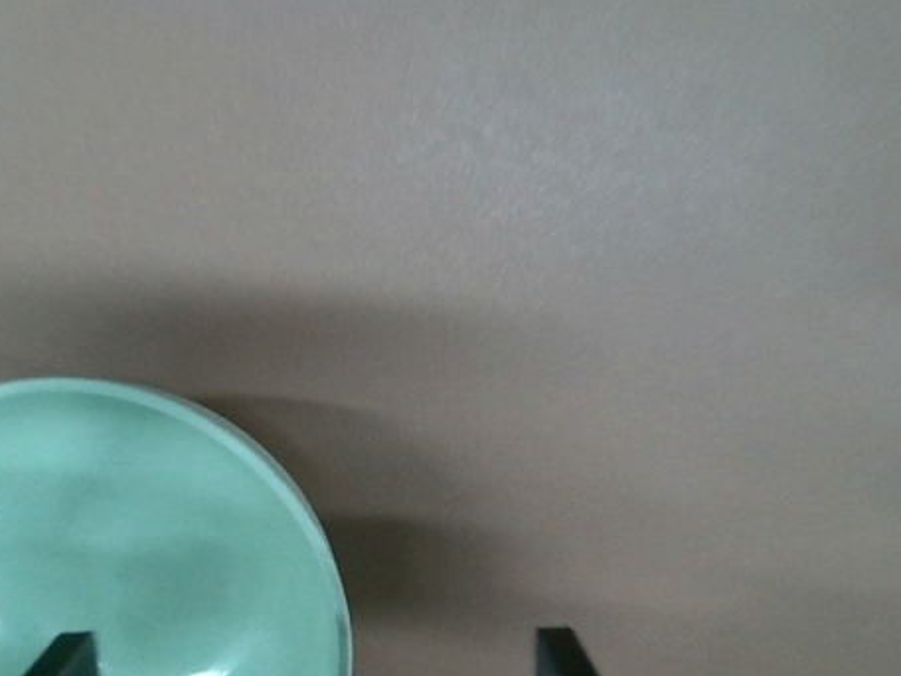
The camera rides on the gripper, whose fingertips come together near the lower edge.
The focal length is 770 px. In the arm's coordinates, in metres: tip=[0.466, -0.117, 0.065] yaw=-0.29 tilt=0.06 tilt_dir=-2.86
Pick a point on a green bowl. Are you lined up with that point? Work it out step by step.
Green bowl: at (72, 580)
Where the gripper would land: (336, 565)
Error right in the image ≈ -0.082 m
Error up in the image ≈ -0.015 m
Image right, in the arm's axes = (cos(yaw), sin(yaw)) = (cos(-0.29), sin(-0.29)) = (0.958, -0.286)
Image up, in the arm's axes = (-sin(yaw), cos(yaw)) = (0.286, 0.958)
Move = error right × image right + error up × image up = -0.082 × (0.958, -0.286) + (-0.015) × (0.286, 0.958) = (-0.083, 0.009) m
Target = tip + move = (0.466, -0.117) + (-0.083, 0.009) = (0.383, -0.108) m
Distance to move = √((-0.083)² + 0.009²) = 0.083 m
Lined up (within 0.02 m)? 0.083 ≥ 0.02, so no
